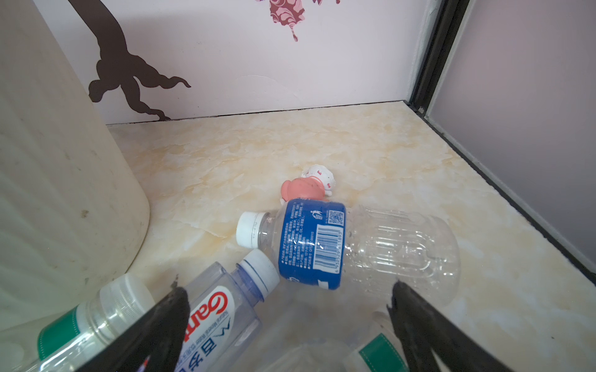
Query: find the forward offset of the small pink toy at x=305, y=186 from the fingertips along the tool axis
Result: 0.139 m
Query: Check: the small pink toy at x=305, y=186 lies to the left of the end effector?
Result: no
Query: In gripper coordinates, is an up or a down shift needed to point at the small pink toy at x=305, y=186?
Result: down
